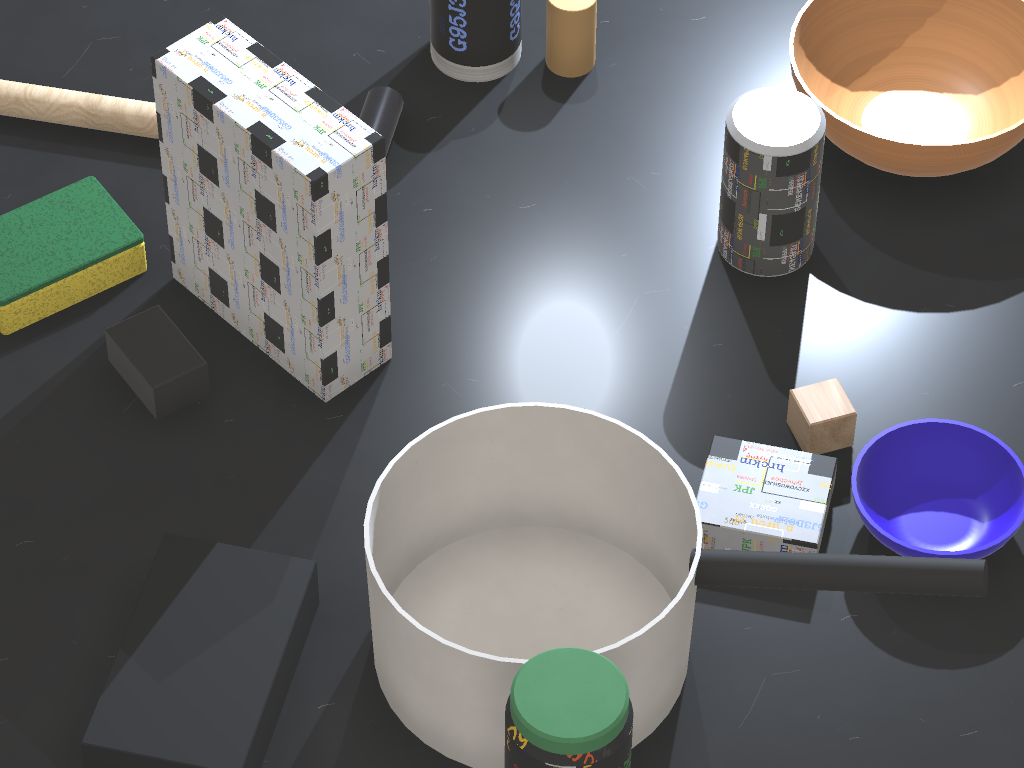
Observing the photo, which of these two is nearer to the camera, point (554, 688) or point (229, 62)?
point (554, 688)

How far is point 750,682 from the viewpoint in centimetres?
201.3

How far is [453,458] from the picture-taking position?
202.5cm

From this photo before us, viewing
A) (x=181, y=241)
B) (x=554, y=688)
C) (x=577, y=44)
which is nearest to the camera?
(x=554, y=688)

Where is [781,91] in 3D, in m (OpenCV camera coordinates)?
(0.179, -0.194, 2.189)

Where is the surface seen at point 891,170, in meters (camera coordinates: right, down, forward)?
(0.261, -0.147, 2.269)

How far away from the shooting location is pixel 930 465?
83.40 inches

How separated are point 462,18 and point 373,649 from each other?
53.0 cm

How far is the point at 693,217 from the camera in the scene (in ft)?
7.485

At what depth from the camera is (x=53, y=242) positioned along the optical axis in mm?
2214

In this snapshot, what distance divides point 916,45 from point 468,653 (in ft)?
2.314

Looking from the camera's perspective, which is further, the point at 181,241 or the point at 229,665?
the point at 181,241

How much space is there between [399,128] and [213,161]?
0.266 metres

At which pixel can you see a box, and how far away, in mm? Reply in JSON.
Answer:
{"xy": [275, 206], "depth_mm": 2069}

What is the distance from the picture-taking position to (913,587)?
1.898 meters

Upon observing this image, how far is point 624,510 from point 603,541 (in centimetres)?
4.0

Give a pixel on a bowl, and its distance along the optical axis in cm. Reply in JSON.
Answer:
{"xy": [939, 489], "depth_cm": 211.2}

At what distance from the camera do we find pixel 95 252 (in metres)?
2.208

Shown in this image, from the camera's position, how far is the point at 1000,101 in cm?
233.9
